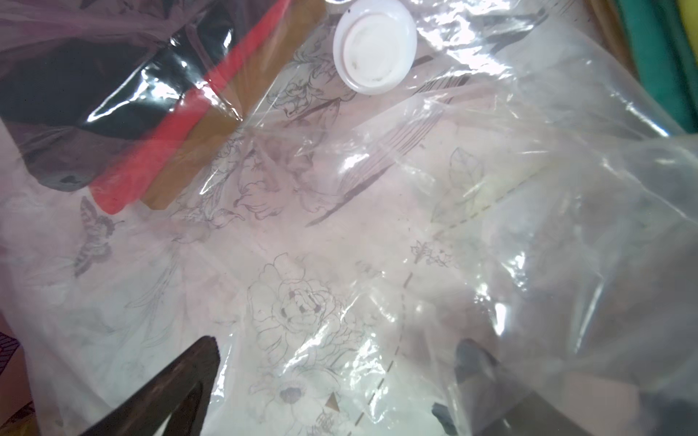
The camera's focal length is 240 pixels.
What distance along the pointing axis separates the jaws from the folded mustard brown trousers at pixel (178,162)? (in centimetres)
Still 17.2cm.
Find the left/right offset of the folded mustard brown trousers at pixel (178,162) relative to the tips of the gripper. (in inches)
Best guess: 6.1in to the left.
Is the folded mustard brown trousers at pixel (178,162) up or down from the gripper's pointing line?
Move up.
